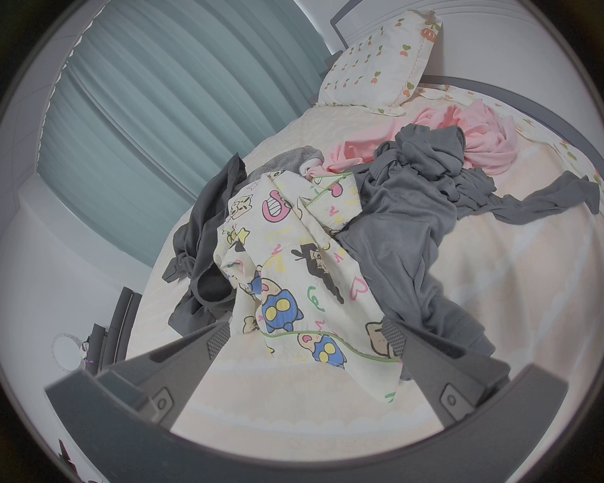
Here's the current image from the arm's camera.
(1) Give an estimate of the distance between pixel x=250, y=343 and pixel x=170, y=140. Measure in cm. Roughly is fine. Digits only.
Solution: 161
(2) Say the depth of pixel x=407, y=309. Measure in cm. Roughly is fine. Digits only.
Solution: 10
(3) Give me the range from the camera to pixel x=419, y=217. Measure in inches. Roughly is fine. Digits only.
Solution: 5
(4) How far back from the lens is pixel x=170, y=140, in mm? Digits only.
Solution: 972
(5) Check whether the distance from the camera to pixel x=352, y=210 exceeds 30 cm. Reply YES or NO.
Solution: NO
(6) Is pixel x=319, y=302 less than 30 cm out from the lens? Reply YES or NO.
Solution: YES
